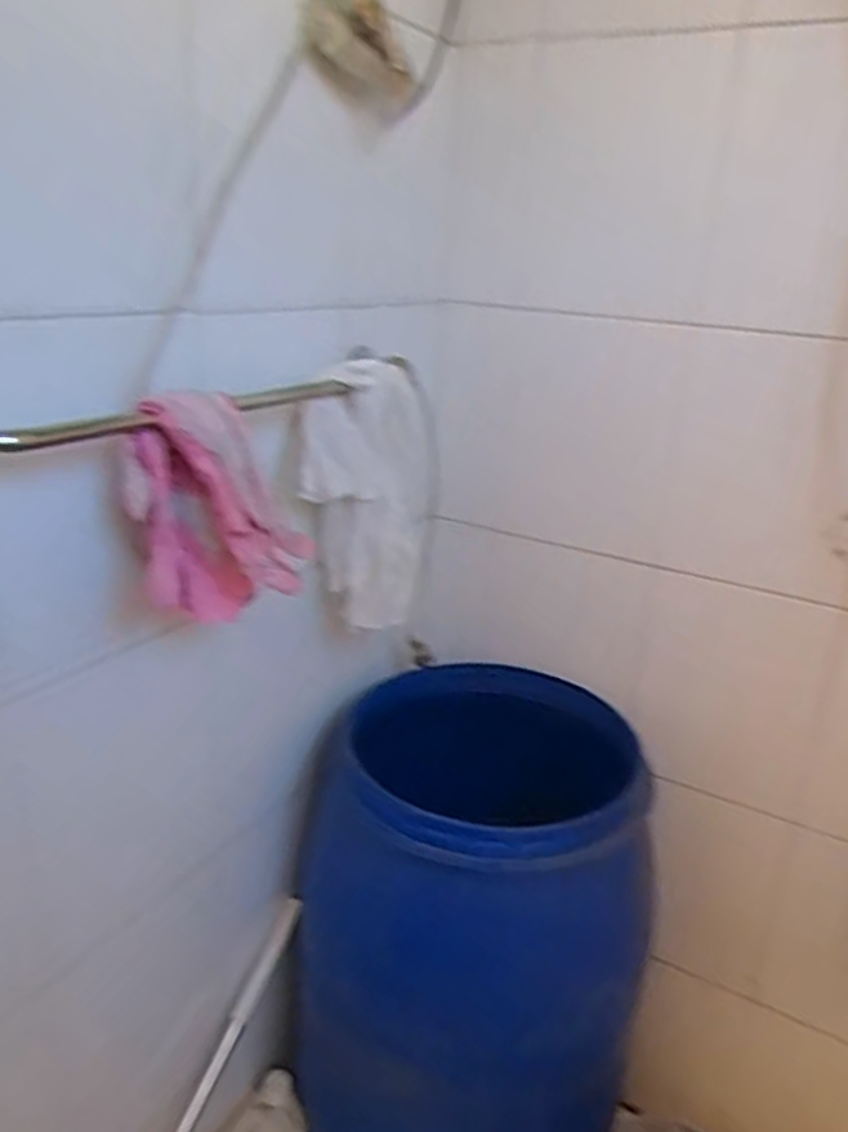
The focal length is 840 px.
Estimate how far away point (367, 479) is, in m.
1.010
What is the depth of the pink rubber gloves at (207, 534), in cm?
79.3
